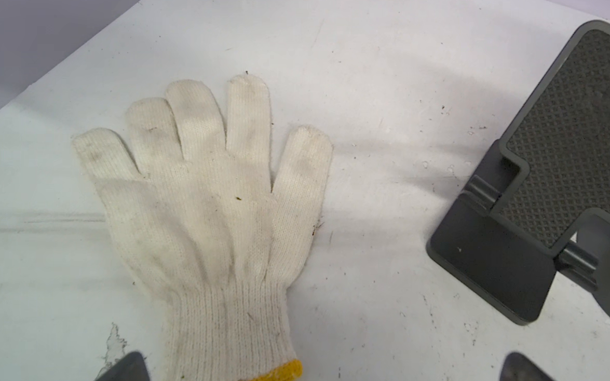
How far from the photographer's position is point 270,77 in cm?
29.0

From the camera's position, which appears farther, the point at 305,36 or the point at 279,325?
the point at 305,36

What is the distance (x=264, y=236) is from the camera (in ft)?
0.683

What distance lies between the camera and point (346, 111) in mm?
273

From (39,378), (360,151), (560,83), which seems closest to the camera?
(560,83)

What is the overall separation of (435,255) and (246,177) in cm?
12.6

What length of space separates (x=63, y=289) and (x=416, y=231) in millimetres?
203

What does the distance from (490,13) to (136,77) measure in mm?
350

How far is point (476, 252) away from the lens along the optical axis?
0.209 metres

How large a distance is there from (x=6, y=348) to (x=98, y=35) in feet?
0.767

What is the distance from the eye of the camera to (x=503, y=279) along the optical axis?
0.659 ft

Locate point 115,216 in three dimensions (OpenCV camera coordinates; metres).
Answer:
(-0.107, 0.013, 0.209)

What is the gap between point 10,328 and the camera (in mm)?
189

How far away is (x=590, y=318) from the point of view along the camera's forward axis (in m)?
0.196

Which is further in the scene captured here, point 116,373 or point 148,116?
point 148,116

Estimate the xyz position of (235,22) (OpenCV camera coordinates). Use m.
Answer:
(-0.063, -0.148, 0.326)

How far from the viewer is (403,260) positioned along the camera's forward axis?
212 mm

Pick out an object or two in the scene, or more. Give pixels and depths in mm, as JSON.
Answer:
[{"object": "white glove", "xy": [211, 214], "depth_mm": 216}]
